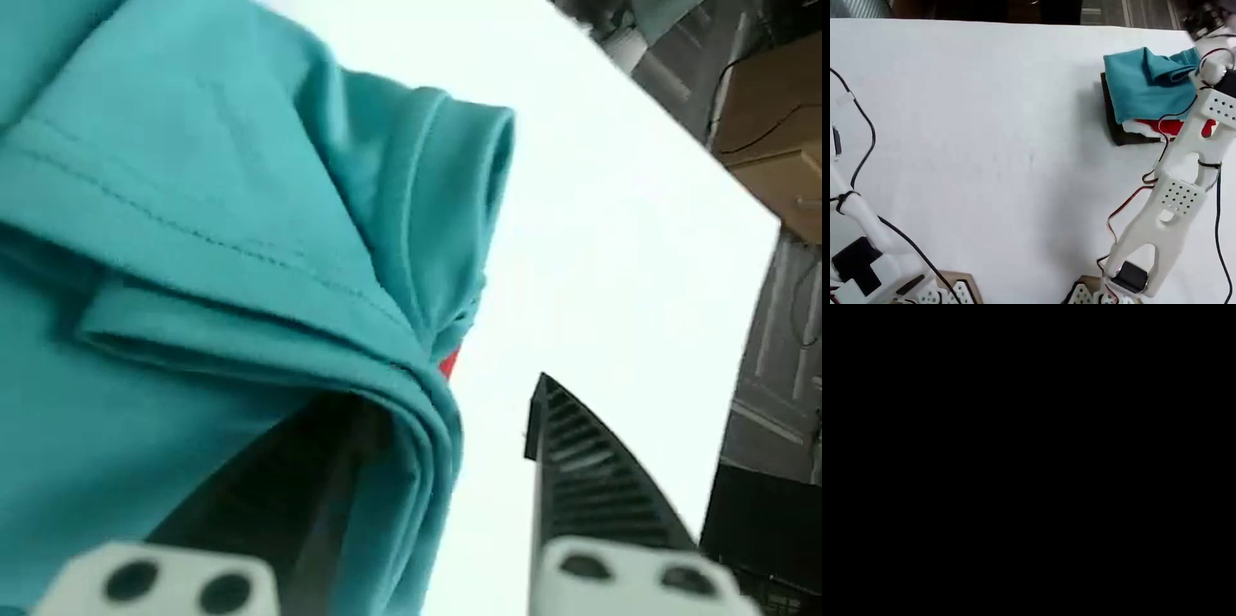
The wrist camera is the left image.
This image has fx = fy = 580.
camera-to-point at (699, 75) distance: 146.4 centimeters
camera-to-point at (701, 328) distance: 36.8 centimeters
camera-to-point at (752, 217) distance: 39.6 centimeters
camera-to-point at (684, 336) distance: 35.9 centimeters
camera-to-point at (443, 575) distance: 26.9 centimeters
